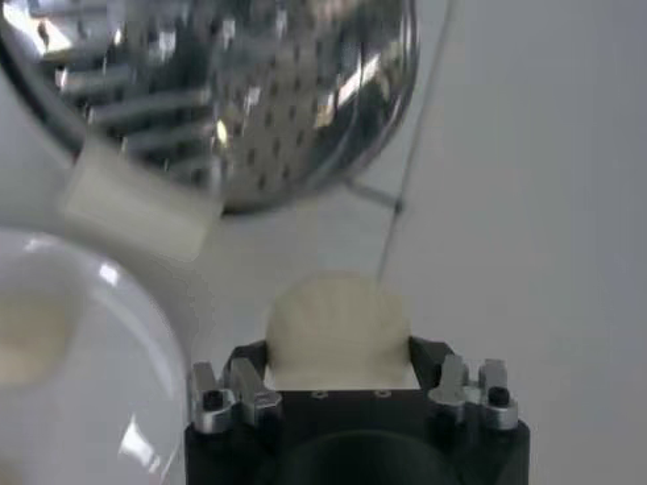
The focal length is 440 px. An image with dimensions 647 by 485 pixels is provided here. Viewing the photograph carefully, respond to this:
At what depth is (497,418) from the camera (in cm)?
14.7

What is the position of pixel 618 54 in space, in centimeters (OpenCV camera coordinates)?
(63.3, -40.2, 93.3)

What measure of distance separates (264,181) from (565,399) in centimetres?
72.0

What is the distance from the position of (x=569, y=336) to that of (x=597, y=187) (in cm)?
31.1

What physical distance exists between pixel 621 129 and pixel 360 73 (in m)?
0.83

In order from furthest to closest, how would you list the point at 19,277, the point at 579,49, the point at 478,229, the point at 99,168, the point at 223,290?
the point at 579,49
the point at 478,229
the point at 223,290
the point at 19,277
the point at 99,168

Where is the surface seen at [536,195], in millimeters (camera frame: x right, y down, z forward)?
(379, -83, 773)

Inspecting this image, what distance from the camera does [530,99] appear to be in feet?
2.56

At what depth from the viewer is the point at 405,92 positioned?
1.134 feet

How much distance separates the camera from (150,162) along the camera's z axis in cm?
30.8

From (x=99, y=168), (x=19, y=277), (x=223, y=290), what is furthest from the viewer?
(x=223, y=290)

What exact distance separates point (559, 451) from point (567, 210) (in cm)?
43.6

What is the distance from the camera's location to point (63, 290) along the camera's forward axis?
1.272ft

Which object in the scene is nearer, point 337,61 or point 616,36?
point 337,61

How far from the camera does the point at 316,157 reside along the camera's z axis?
36.8 centimetres

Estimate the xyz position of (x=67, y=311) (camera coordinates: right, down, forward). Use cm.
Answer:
(-23.4, 6.3, 39.2)

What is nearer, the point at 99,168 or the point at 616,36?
the point at 99,168

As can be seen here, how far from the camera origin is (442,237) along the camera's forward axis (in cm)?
65.2

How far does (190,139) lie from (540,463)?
76.5cm

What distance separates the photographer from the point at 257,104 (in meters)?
0.36

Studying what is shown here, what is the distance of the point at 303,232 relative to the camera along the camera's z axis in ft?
1.76

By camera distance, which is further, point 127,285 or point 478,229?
point 478,229

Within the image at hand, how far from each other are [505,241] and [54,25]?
0.67 meters
